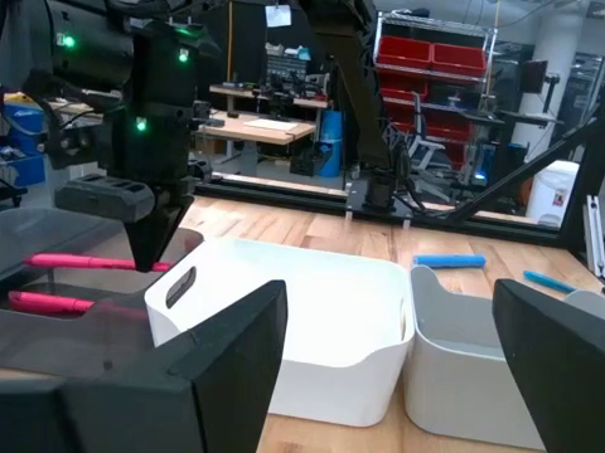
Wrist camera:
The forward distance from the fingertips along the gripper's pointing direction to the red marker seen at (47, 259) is 0.236 m.
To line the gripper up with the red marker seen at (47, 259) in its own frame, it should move 0.291 m to the left and 0.094 m down.
